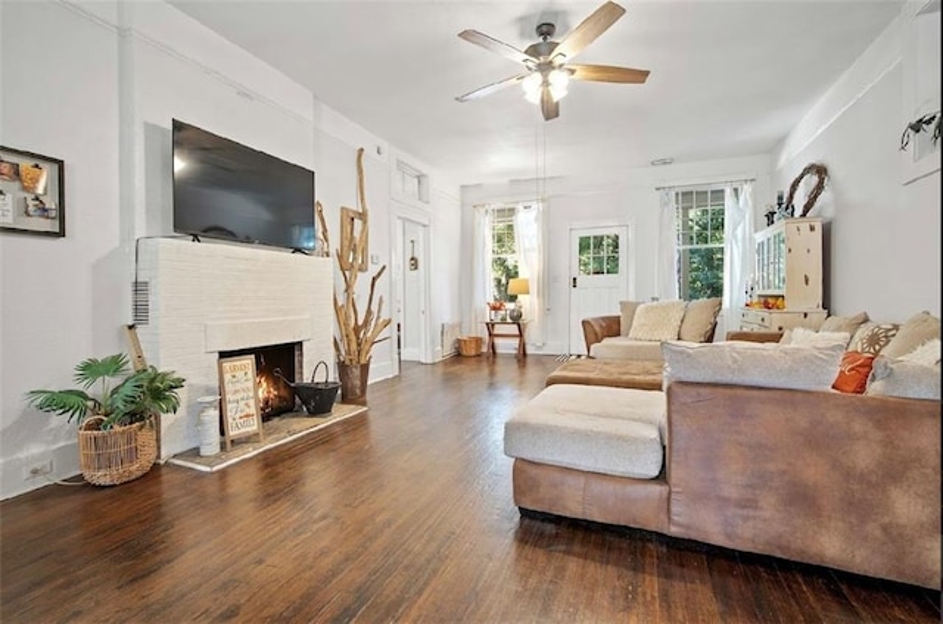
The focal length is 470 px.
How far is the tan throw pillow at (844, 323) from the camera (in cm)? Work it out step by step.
Edge pixels: (820, 327), (868, 321)
Real size ~ 34.4 cm
Apparent size = sqrt((868 - 820)**2 + (327 - 321)**2) = 48 px
Distance = focal length * real size / apparent size = 470 * 34.4 / 48 = 336.8 cm
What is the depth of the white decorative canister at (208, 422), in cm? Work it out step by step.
Edge pixels: (208, 395), (210, 456)
Real size ~ 36.8 cm
Apparent size = sqrt((210 - 208)**2 + (456 - 395)**2) = 61 px
Distance = focal length * real size / apparent size = 470 * 36.8 / 61 = 283.5 cm
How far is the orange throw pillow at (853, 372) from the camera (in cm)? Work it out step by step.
Edge pixels: (861, 352), (846, 393)
Real size ~ 16.9 cm
Apparent size = sqrt((861 - 846)**2 + (393 - 352)**2) = 44 px
Distance = focal length * real size / apparent size = 470 * 16.9 / 44 = 180.5 cm
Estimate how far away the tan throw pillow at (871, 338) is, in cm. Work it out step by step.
Edge pixels: (848, 349), (899, 325)
Real size ~ 33.2 cm
Apparent size = sqrt((899 - 848)**2 + (349 - 325)**2) = 56 px
Distance = focal length * real size / apparent size = 470 * 33.2 / 56 = 278.6 cm
